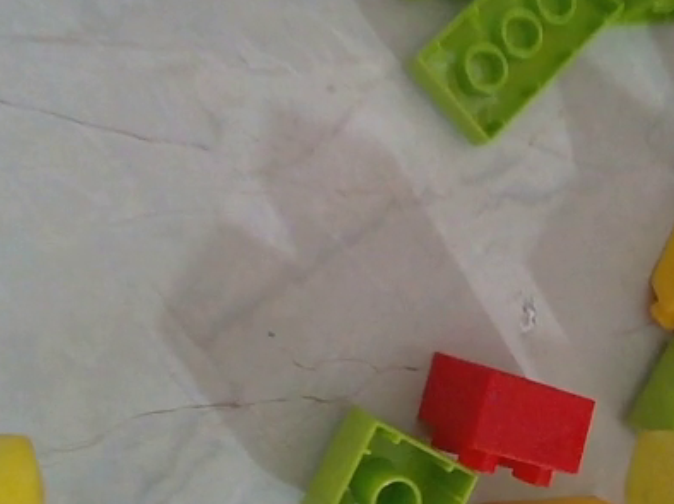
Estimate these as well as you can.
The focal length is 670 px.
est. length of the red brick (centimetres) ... 4.3
